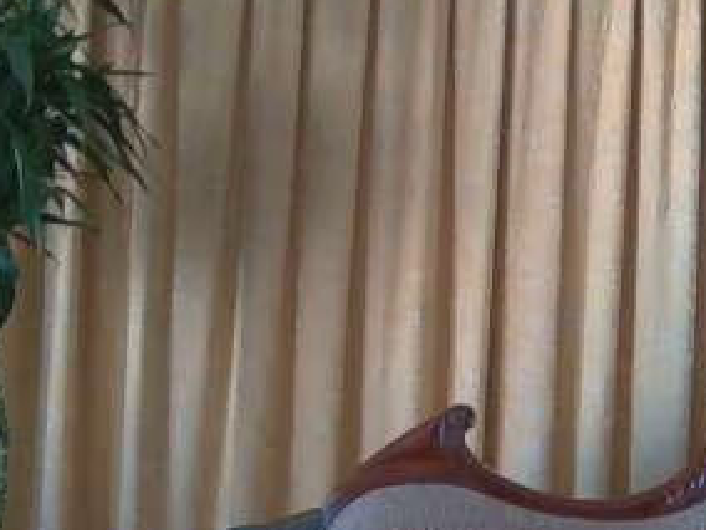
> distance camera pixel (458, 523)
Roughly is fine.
Close to 189 centimetres.
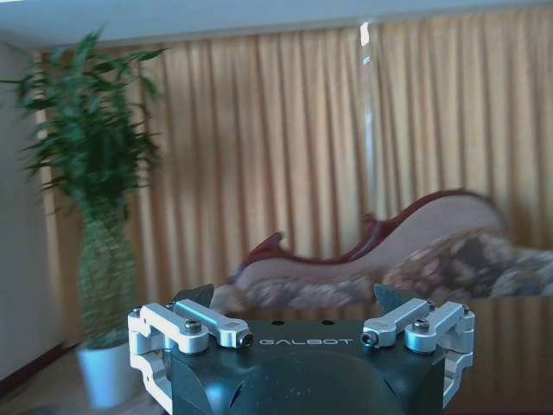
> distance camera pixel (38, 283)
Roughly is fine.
Close to 249 centimetres.
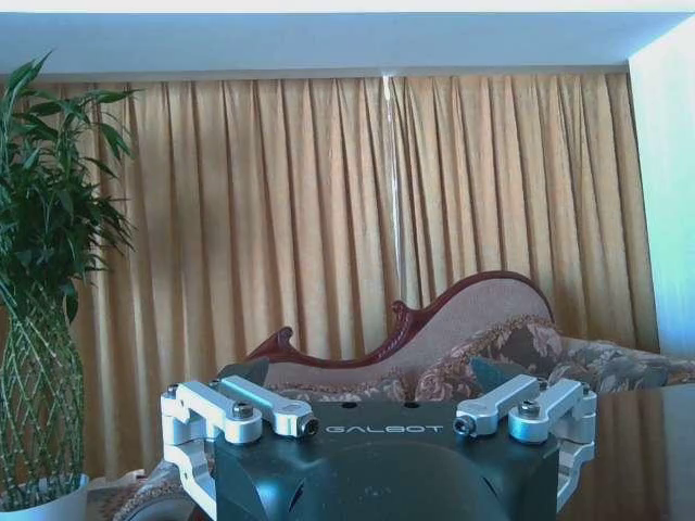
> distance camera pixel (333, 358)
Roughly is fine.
Close to 258 centimetres.
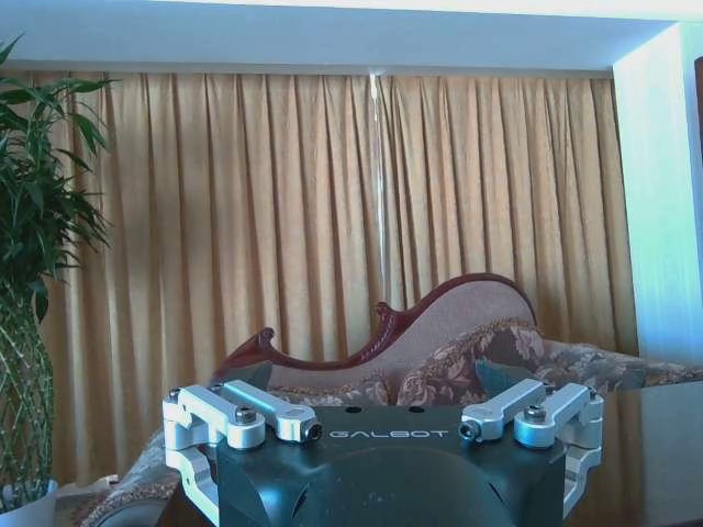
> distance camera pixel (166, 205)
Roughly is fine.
Close to 246 centimetres.
